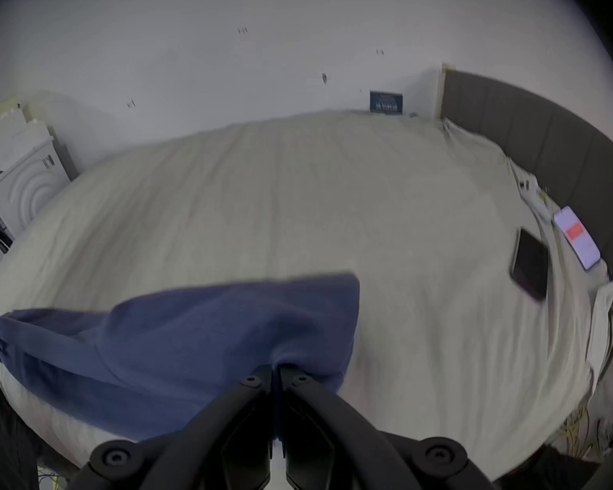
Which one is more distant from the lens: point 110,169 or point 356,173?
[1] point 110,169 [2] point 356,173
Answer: 1
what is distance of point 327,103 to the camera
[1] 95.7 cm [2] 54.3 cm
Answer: 1
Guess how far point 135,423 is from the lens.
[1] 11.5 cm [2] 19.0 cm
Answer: 1
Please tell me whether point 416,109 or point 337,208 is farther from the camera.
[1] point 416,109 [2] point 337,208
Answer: 1
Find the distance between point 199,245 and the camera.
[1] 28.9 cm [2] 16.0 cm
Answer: 1
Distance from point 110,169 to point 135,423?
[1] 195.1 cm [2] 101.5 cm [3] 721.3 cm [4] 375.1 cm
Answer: 2
